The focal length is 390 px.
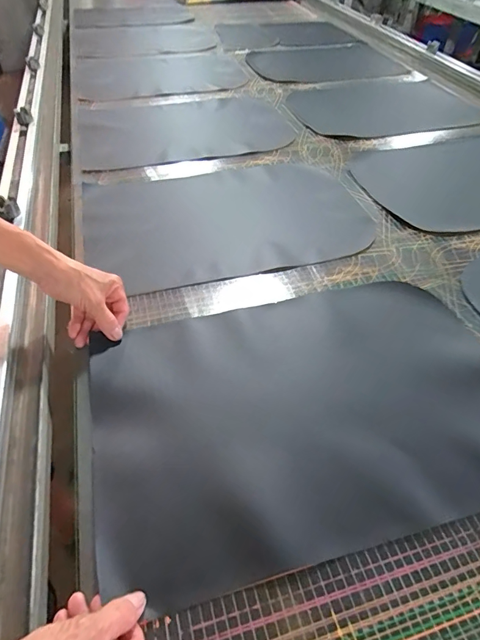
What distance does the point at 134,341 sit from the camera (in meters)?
0.528

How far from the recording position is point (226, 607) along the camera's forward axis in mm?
341

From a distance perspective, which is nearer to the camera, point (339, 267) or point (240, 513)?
point (240, 513)

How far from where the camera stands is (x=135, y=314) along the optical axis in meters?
0.566

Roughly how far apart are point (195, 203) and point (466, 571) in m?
0.689

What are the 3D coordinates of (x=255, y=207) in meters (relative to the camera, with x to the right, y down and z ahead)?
(0.031, -0.224, 0.777)

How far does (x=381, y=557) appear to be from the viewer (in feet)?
1.204

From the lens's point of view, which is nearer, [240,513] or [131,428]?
[240,513]

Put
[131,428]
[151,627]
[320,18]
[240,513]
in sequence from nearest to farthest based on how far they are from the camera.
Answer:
[151,627], [240,513], [131,428], [320,18]

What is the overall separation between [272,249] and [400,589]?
0.489 metres

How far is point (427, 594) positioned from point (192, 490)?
236mm

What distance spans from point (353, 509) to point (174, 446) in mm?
201

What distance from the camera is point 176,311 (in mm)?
573

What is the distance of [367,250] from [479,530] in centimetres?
42.7

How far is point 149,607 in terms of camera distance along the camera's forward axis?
335 millimetres

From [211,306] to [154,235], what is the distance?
0.719 ft

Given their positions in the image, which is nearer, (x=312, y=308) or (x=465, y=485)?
(x=465, y=485)

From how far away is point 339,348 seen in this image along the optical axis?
0.529 m

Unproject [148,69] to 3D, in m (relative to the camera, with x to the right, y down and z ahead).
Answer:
(-0.296, -0.804, 1.254)

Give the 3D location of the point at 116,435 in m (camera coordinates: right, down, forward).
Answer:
(-0.140, 0.131, 0.440)

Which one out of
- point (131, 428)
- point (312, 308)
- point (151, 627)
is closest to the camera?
point (151, 627)

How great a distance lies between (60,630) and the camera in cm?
27.8

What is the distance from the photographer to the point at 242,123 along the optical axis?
41.01 inches
